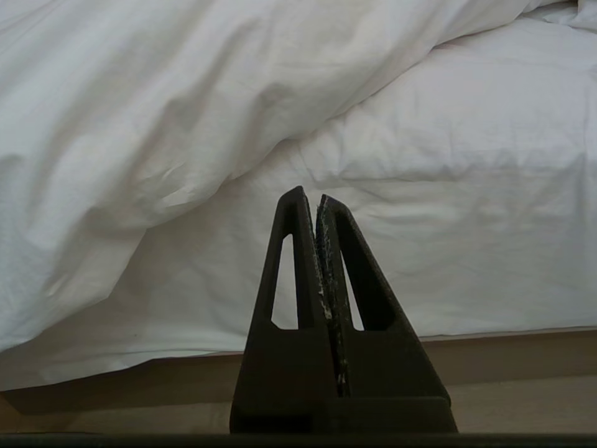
Which one is farther, camera-wise: the spot at pixel (512, 293) or the spot at pixel (87, 29)? the spot at pixel (512, 293)
Estimate how far from the lens the spot at pixel (520, 344) is. 65.7 cm
the depth at the spot at pixel (425, 111)? 37.6 cm
distance camera the spot at pixel (380, 204) 38.2 cm
how far apart the spot at pixel (380, 204) and the spot at pixel (87, 29) 26.8 cm
When you look at this picture and think about how far things are from the camera, which would you say is nearer, the spot at pixel (312, 98) or the spot at pixel (115, 205)? the spot at pixel (115, 205)
Roughly how far is the spot at pixel (425, 111) from the spot at pixel (312, 98) in the actual scene? 12.9 cm
